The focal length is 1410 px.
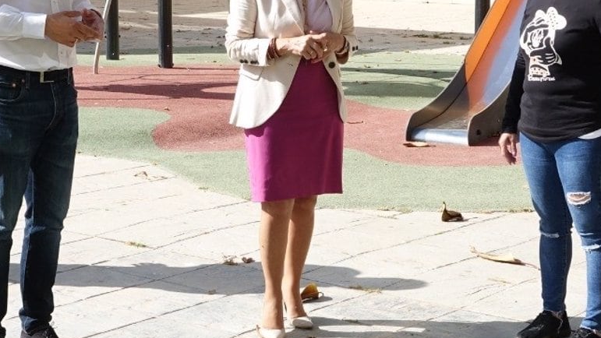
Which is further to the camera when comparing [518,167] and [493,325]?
[518,167]

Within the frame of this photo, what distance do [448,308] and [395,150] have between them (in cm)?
449

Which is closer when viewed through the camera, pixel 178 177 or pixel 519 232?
pixel 519 232

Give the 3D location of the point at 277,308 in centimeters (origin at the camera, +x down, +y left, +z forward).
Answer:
(57, 10, 572)

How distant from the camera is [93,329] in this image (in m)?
5.95

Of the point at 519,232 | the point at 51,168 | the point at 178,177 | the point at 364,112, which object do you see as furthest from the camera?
the point at 364,112

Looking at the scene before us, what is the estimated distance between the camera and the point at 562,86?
5449 mm

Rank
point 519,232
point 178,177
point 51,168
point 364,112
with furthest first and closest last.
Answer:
point 364,112 > point 178,177 > point 519,232 > point 51,168

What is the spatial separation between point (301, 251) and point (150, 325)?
76 cm

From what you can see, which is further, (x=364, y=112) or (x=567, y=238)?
(x=364, y=112)

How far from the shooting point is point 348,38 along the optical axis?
566 cm

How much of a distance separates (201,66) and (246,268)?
9.75m

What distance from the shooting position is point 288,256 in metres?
5.84

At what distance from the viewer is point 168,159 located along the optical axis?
10132 mm

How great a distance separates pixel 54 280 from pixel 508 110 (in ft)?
6.56

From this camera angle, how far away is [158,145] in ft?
35.3

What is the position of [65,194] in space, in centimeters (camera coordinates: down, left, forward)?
(10, 91, 541)

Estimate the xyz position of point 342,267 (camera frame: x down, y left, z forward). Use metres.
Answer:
(0.49, -0.21, 7.09)

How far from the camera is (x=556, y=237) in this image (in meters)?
5.71

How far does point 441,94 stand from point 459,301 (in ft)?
17.5

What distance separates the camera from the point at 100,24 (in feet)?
17.0

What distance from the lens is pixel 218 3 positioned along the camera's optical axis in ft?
98.9

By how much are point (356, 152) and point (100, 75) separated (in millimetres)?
5601
